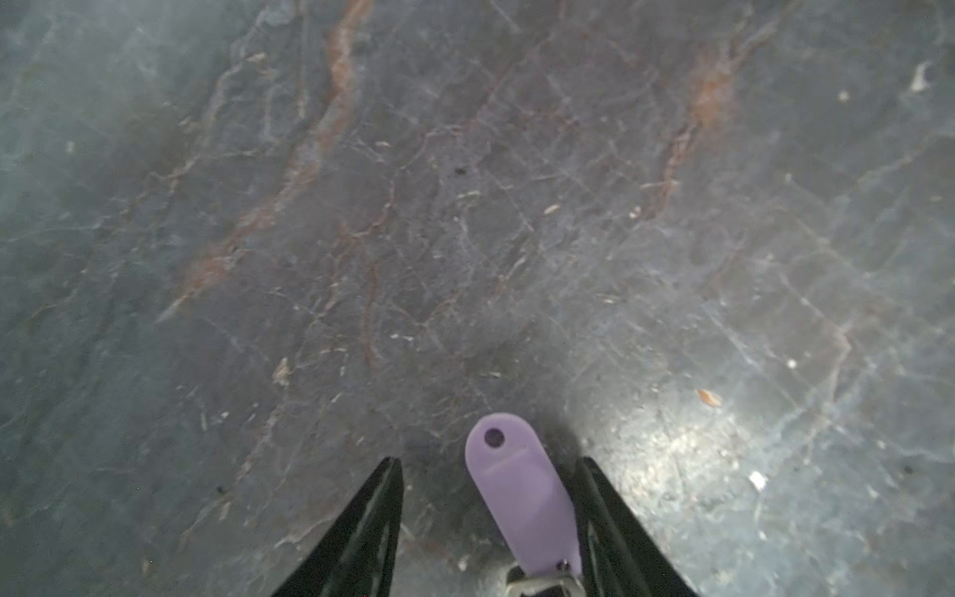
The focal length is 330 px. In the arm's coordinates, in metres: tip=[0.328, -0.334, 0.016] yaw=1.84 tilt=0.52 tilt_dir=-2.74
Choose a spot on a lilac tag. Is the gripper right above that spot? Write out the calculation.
Lilac tag: pixel (519, 496)
Going straight down, the gripper lands at: (481, 481)
Offset right in the picture ~ 0.010 m
Offset up in the picture ~ -0.004 m
Picture right, in the arm's axes = (cos(yaw), sin(yaw)) = (cos(1.84), sin(1.84)) = (-0.266, 0.964)
Picture up, in the arm's axes = (-sin(yaw), cos(yaw)) = (-0.964, -0.266)
Move = offset right * picture right + offset up * picture up = 0.010 * (-0.266, 0.964) + (-0.004) * (-0.964, -0.266) = (0.001, 0.011) m
Target = tip + move = (0.328, -0.334) + (0.001, 0.011) = (0.329, -0.323) m
Distance to move = sqrt(0.001**2 + 0.011**2) = 0.011 m
Lined up (within 0.02 m)? 0.011 < 0.02, so yes
